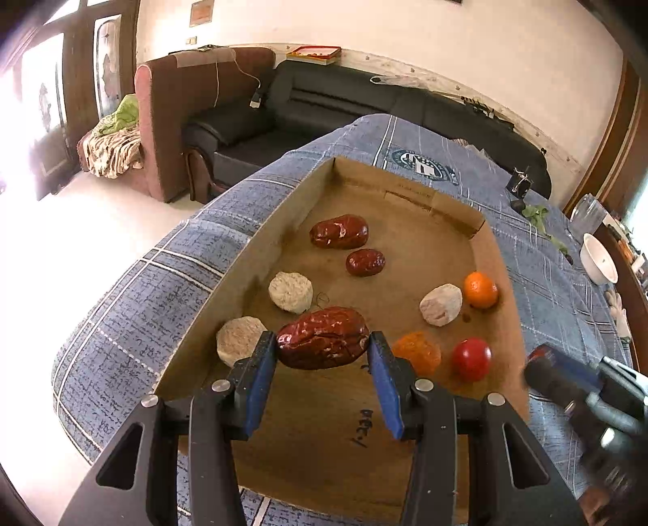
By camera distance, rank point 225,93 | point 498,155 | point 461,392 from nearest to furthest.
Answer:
point 461,392 → point 498,155 → point 225,93

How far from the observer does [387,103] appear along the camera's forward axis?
1083mm

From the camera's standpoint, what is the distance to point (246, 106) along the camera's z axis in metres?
1.182

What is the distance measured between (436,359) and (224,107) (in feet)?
5.032

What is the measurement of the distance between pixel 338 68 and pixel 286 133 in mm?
527

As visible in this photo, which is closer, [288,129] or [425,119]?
[425,119]

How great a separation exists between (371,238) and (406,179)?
96 millimetres

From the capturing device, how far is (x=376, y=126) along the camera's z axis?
1.609ft

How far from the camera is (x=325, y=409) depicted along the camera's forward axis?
0.123m

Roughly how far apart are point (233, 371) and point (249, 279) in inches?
3.04

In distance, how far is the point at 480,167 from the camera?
504 mm

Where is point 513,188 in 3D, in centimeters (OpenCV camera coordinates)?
(45.2, -20.0, 44.0)

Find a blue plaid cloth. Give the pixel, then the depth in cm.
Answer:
(170, 266), 16.4 cm

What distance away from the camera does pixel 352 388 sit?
0.134 meters

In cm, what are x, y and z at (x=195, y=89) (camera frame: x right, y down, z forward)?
(-67.7, -97.0, 92.5)

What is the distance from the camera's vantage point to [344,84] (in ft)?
3.629

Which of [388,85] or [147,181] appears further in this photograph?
[147,181]

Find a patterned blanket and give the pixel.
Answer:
[111,147]

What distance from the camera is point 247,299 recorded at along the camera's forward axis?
0.509 feet
